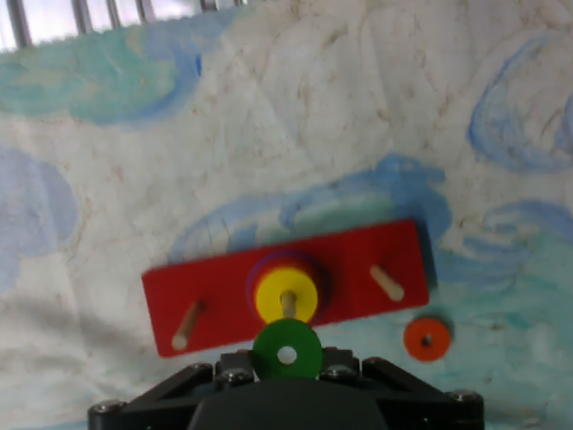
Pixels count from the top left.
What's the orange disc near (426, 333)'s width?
3.1 centimeters.
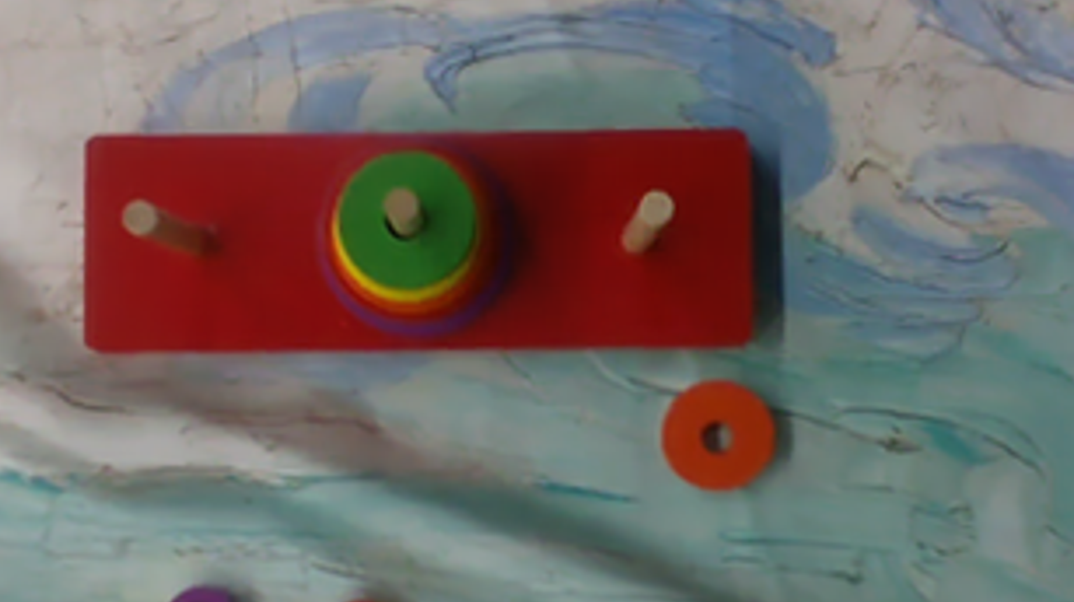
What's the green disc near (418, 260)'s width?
3.4 centimeters.
